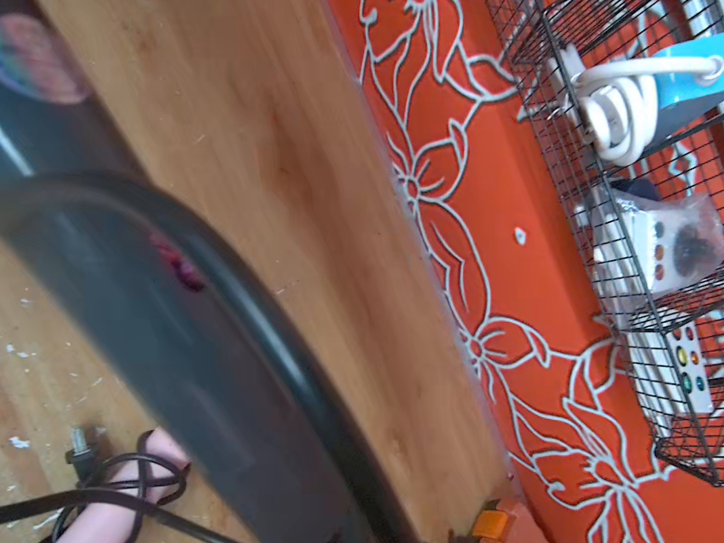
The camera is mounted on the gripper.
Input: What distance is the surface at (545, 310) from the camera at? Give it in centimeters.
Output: 52.4 centimeters
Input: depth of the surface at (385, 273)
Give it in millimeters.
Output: 519 millimeters
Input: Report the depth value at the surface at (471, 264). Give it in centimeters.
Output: 57.6 centimeters
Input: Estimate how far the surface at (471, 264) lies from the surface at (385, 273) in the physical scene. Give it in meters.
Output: 0.128 meters
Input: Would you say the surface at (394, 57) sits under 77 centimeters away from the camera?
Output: yes
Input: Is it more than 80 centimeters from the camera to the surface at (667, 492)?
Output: no
